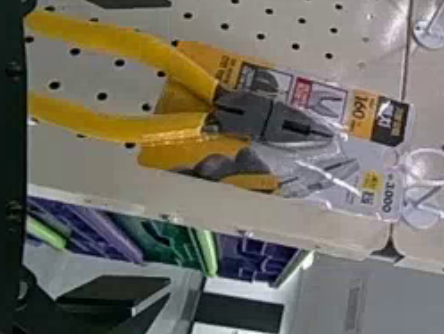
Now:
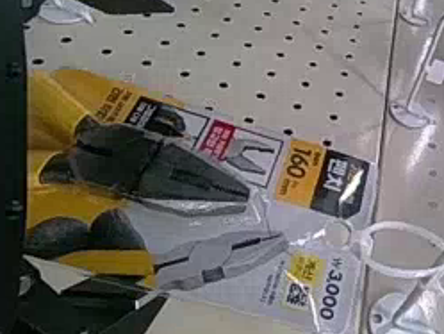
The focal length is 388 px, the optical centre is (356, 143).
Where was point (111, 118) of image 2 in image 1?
[226, 81]
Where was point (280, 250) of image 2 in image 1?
[355, 170]
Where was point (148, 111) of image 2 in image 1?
[250, 73]
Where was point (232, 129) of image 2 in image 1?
[310, 84]
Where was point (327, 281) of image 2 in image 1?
[385, 188]
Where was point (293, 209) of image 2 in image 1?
[359, 142]
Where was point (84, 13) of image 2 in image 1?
out of view
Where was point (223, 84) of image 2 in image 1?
[268, 11]
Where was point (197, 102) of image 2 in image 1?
[250, 31]
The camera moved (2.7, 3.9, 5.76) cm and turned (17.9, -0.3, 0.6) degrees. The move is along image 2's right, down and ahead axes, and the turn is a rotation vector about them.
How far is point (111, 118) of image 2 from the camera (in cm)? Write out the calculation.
Match in image 1: (226, 81)
Lens distortion: small
Without the rotation = (226, 81) rotated by (-17.9, 0.3, -0.6) degrees = (228, 205)
Disparity in x = 228 - 111 = 117 px
Pixels from centre = 228 - 356 = -128 px
Depth = (focal length · move right - pixels from centre · move ahead) / disparity = (388 · 2.7 - (-128) · 5.76) / 117 = (1047.6 - (-737.28)) / 117 = 1784.88 / 117 = 15.3 cm
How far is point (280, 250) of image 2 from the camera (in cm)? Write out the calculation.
Match in image 1: (355, 170)
Lens distortion: small
Without the rotation = (355, 170) rotated by (-17.9, 0.3, -0.6) degrees = (358, 299)
Disparity in x = 358 - 280 = 78 px
Pixels from centre = 358 - 356 = 2 px
Depth = (focal length · move right - pixels from centre · move ahead) / disparity = (388 · 2.7 - 2 · 5.76) / 78 = (1047.6 - 11.52) / 78 = 1036.08 / 78 = 13.3 cm
